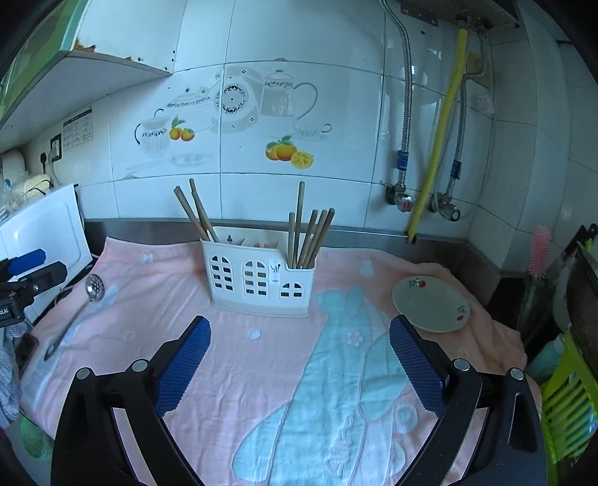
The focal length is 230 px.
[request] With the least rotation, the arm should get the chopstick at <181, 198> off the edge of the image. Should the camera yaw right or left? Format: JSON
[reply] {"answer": "right"}
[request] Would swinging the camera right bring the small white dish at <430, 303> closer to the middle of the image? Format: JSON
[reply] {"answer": "yes"}
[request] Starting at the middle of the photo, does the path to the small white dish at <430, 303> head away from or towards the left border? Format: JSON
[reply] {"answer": "away from"}
